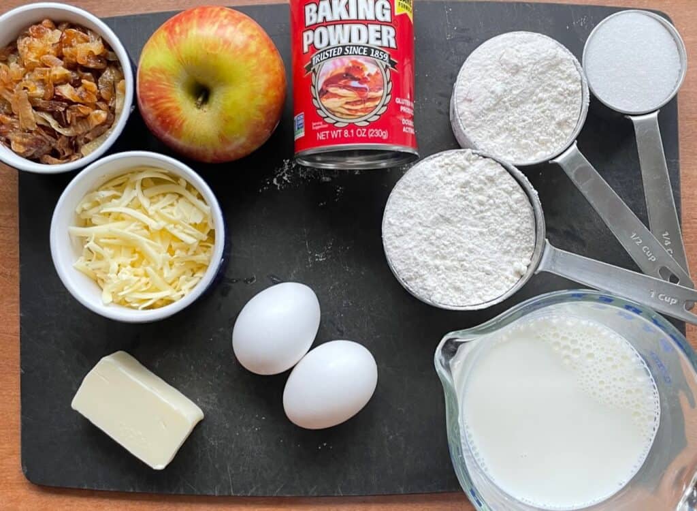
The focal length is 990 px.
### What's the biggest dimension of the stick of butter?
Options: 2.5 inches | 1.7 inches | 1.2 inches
2.5 inches

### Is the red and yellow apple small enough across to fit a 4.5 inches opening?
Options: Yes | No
Yes

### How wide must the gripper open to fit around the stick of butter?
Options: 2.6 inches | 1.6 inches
1.6 inches

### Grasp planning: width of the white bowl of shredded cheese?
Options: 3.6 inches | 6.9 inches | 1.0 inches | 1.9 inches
3.6 inches

